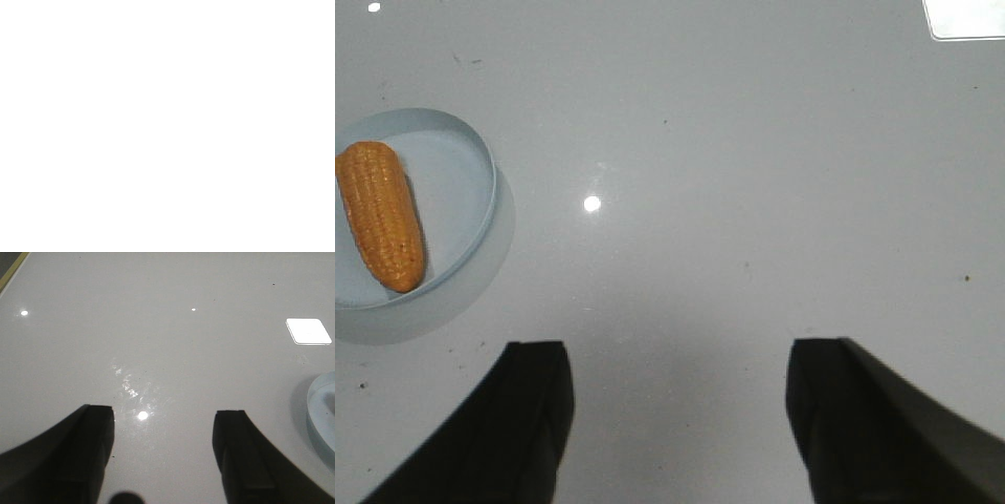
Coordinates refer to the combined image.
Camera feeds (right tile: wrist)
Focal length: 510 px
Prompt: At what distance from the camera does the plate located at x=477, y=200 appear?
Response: About 43.0 centimetres.

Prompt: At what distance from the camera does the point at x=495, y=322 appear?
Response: About 38.2 centimetres.

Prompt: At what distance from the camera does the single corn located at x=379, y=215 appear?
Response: About 38.0 centimetres.

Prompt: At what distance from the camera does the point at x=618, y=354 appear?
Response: About 36.2 centimetres.

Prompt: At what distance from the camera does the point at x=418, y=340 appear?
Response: About 38.0 centimetres.

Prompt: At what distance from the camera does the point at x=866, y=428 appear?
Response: About 8.4 centimetres.

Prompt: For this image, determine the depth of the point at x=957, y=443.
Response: About 7.3 centimetres.

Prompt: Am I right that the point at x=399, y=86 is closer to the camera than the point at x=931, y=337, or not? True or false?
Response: False.

